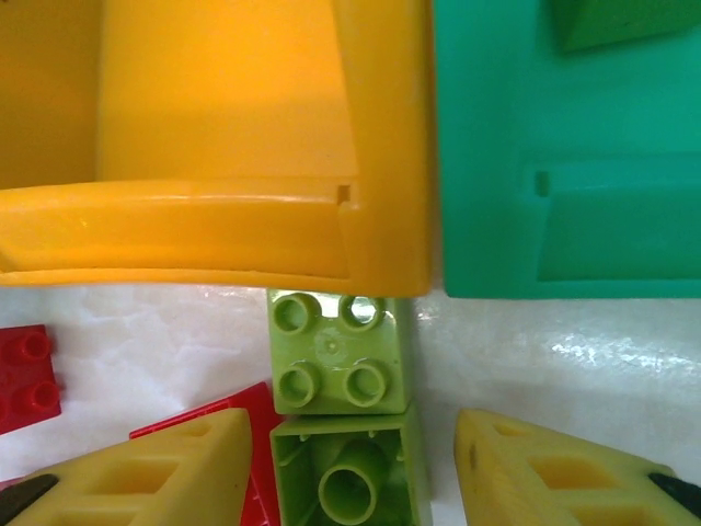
Suppose a pointer is wrongly resting on the lime green lego near 342,355 instead of the red lego near 30,397. To fix it, should it slide right or left in the picture?
left

Suppose the image is cut down the middle and the two halves trade places. Would the lime green brick near 587,22 then sit in the left-hand half?
yes

Tap the lime green brick near 587,22 on its side farthest from the lime green lego near 342,355. Does it scoot right or left as the camera sees it?
left

Pushed sideways the short way to the frame's border, which border does the orange-yellow bin near 213,141 hit, left or right?
left

